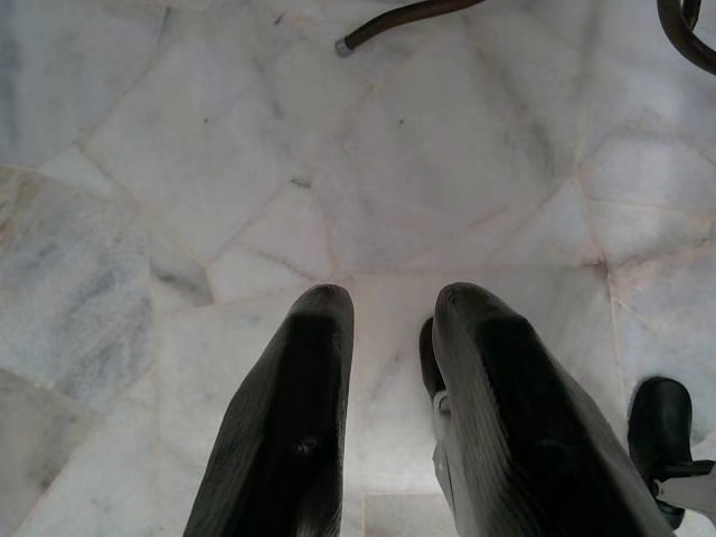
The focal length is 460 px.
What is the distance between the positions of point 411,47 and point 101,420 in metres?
0.733

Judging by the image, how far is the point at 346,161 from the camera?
68.3 centimetres

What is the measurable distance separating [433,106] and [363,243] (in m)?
0.230

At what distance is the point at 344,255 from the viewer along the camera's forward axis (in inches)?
26.36

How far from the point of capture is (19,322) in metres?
0.713

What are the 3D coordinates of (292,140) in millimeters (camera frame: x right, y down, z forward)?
(-106, -195, 695)

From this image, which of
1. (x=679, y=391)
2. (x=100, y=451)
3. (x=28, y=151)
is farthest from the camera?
(x=28, y=151)

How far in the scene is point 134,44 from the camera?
0.772 meters

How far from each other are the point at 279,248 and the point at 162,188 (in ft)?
0.705

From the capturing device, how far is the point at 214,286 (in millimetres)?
687

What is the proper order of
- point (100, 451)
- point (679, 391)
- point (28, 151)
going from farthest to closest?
point (28, 151), point (100, 451), point (679, 391)

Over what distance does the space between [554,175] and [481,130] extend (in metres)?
0.123

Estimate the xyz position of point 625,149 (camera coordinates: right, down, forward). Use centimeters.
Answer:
(37.8, -17.0, 64.8)

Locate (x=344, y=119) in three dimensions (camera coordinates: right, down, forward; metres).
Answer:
(-0.027, -0.226, 0.689)

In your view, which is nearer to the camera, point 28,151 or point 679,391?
point 679,391

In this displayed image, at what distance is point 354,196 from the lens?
67.7 centimetres

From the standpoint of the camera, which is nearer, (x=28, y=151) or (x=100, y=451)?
(x=100, y=451)

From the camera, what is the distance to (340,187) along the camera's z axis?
2.231 feet

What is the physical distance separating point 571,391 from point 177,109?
0.789 meters

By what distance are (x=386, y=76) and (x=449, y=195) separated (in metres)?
0.206

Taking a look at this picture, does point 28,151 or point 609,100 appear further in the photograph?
point 28,151

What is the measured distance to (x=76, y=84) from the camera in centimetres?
78.7

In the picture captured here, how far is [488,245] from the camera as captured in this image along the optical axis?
64.9 cm
